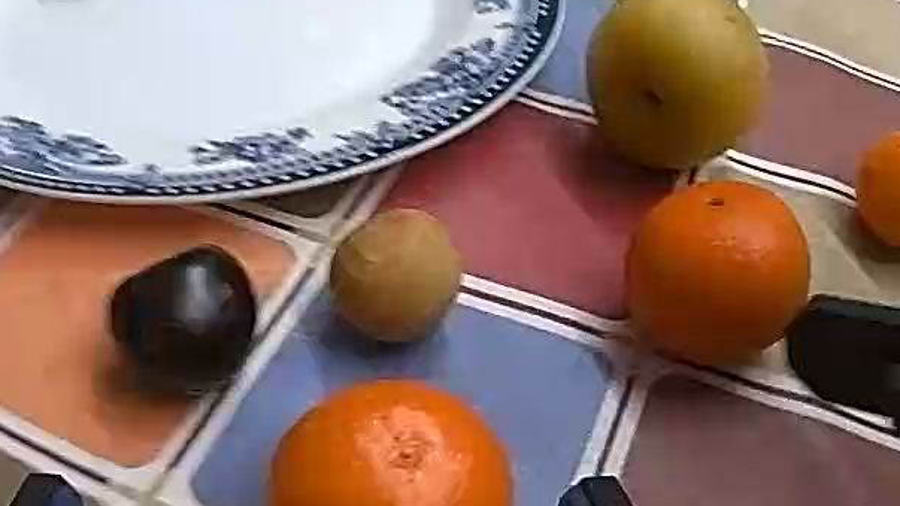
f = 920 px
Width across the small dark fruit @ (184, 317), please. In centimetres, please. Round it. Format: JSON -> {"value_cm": 3}
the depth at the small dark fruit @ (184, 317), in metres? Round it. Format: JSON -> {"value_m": 0.17}
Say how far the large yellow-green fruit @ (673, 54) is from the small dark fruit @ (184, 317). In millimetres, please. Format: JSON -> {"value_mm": 129}
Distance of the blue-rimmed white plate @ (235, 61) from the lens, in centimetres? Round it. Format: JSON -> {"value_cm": 26}
